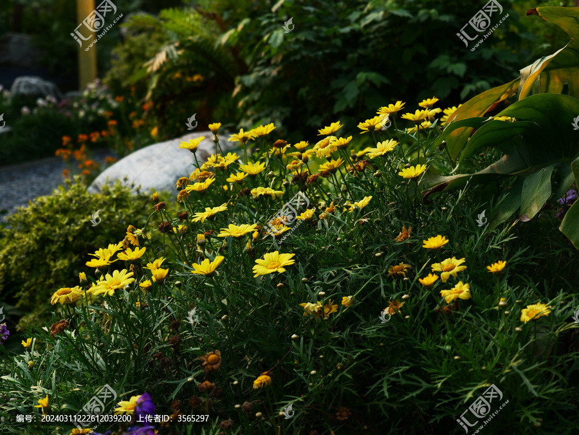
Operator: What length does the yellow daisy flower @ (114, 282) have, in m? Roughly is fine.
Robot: Best guess, 0.06 metres.
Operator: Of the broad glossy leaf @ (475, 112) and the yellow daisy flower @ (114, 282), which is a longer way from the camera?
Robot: The broad glossy leaf is further away.
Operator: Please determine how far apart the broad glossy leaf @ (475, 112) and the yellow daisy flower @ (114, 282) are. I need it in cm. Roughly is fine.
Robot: Just about 71 centimetres.
